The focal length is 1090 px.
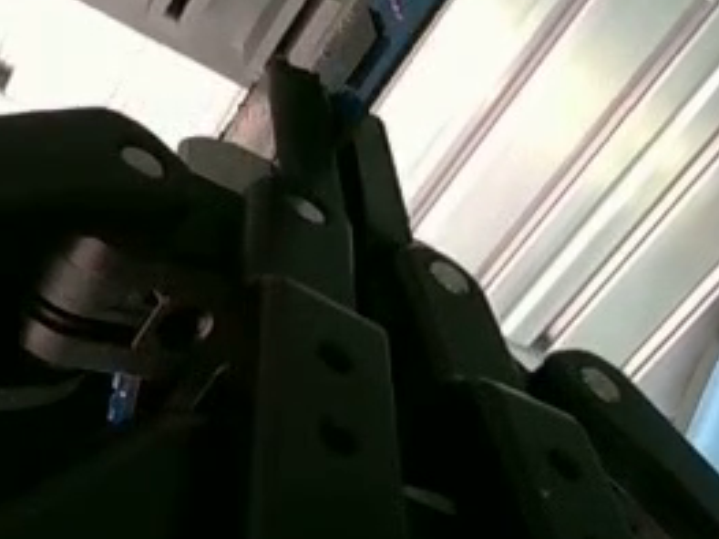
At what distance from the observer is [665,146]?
0.40 metres

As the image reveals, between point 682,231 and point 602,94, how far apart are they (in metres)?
0.07

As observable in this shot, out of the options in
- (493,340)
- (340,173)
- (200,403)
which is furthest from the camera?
(340,173)

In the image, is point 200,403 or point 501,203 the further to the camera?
point 501,203

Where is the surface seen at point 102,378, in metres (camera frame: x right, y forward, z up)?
(-0.027, 0.112, -0.012)

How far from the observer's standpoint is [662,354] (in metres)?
0.45

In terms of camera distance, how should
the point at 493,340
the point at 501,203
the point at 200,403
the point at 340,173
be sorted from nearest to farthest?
the point at 200,403, the point at 493,340, the point at 340,173, the point at 501,203

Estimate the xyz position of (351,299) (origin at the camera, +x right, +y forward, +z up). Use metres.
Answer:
(-0.001, 0.116, -0.003)

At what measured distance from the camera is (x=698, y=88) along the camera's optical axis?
39.0 centimetres

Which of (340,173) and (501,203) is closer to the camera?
(340,173)

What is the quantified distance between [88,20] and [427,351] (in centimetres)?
27.2

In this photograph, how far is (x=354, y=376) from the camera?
97 millimetres

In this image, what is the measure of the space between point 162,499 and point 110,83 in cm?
30.7

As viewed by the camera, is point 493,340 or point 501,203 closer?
point 493,340

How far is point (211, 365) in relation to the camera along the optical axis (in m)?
0.10

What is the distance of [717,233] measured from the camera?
1.392 ft

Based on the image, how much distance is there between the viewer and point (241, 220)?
12.3 cm

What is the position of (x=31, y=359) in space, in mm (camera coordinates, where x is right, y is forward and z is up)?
(-34, 109, -9)

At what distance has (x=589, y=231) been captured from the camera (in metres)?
0.42

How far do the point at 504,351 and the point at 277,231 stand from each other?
3.0cm

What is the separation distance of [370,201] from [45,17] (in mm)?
247

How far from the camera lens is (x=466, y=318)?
0.421 ft

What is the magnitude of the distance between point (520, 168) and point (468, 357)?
289 mm
